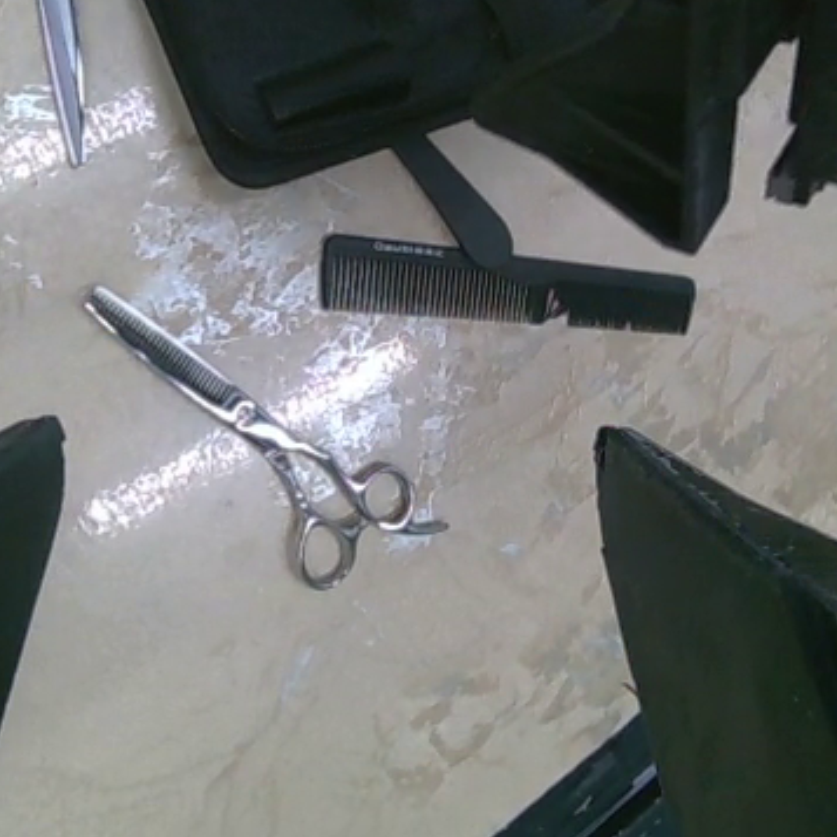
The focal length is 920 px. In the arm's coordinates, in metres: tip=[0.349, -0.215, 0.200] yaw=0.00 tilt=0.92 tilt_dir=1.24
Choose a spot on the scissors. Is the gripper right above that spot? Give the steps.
Scissors: pixel (160, 350)
Where the gripper would land: (138, 361)
Offset right in the image: about 0.007 m
Offset up in the image: about 0.004 m
Image right, in the arm's axes = (cos(yaw), sin(yaw)) = (cos(0.00), sin(0.00)) = (1.000, 0.000)
Image up, in the arm's axes = (-sin(yaw), cos(yaw)) = (0.000, 1.000)
Move = offset right * image right + offset up * image up = 0.007 * (1.000, 0.000) + 0.004 * (0.000, 1.000) = (0.007, 0.004) m
Goal = tip + move = (0.349, -0.215) + (0.007, 0.004) = (0.356, -0.211) m
Length of the move = sqrt(0.007^2 + 0.004^2) = 0.008 m
Lined up (within 0.02 m)? 0.008 < 0.02, so yes
